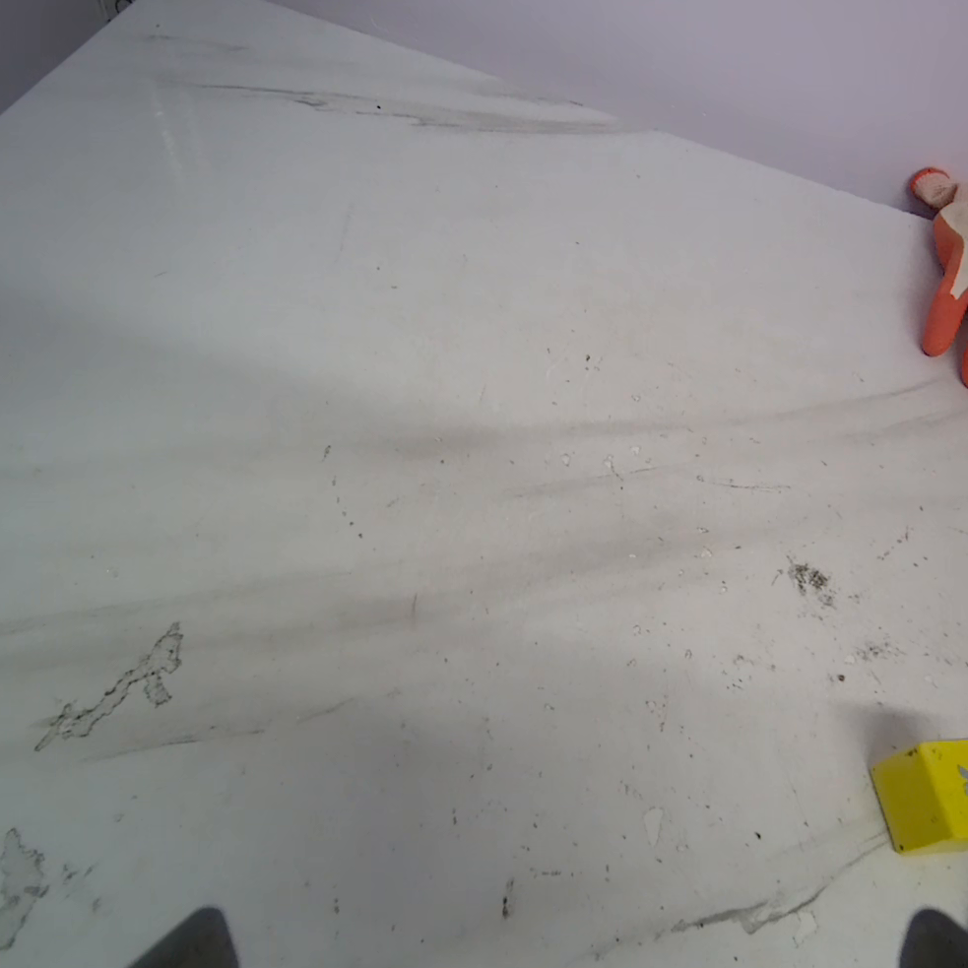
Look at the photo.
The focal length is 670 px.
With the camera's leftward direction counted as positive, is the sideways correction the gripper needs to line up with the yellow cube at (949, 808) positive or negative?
Negative
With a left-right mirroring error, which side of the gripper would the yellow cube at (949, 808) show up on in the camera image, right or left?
Left
